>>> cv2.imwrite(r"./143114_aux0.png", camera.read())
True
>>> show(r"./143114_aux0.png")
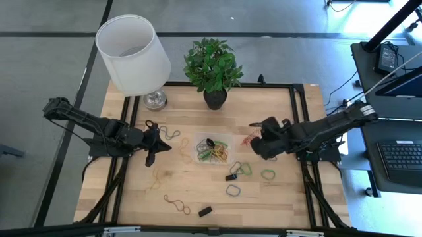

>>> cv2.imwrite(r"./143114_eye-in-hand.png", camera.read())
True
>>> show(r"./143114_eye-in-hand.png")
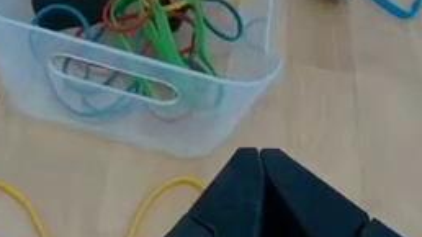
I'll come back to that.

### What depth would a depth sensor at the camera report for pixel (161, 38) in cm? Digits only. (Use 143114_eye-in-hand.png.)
29.8

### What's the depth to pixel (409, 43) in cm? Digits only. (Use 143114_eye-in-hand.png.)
38.0

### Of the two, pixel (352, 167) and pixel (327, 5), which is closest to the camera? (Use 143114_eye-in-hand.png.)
pixel (352, 167)

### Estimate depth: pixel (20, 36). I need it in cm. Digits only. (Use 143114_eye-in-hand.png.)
21.6

